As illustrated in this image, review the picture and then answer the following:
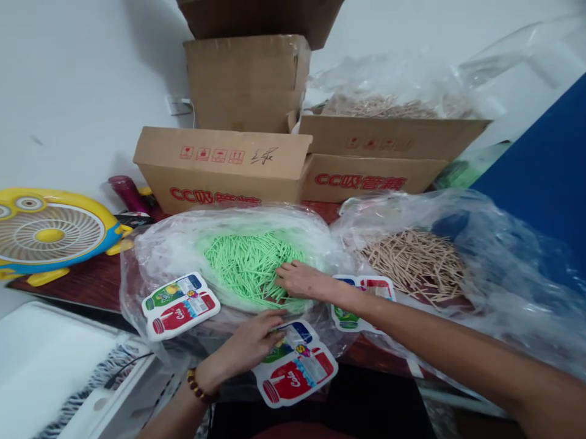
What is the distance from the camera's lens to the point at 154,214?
687 millimetres

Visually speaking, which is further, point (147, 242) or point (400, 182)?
point (400, 182)

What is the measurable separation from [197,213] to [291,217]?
233mm

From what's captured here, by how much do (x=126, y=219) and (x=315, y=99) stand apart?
1.177m

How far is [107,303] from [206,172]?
475 millimetres

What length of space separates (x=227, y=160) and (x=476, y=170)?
28.48 inches

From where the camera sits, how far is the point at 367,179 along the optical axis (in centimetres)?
74.2

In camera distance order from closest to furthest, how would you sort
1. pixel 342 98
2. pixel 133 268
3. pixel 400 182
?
1. pixel 133 268
2. pixel 342 98
3. pixel 400 182

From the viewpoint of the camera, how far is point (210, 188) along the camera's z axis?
51.2 centimetres

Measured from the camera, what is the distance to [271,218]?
45.8 centimetres

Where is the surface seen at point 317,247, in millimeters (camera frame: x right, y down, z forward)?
(49, 80, 424)

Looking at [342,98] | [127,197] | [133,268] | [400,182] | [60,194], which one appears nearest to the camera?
[60,194]

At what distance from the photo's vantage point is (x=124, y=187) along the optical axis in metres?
0.546

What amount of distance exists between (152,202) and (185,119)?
0.635m

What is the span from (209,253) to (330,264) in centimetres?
29.8

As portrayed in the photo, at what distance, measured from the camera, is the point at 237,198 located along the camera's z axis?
0.523m

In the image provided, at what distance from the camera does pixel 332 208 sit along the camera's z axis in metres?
0.825

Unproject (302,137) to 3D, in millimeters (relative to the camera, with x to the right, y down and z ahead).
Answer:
(19, -254, 458)

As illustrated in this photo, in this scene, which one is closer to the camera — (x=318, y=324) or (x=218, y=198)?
(x=318, y=324)

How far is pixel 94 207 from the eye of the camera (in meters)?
0.385

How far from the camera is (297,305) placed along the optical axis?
408mm

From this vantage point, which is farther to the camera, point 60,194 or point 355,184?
point 355,184

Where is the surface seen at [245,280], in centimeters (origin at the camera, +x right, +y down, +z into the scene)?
(-11.0, 18.8, 43.4)
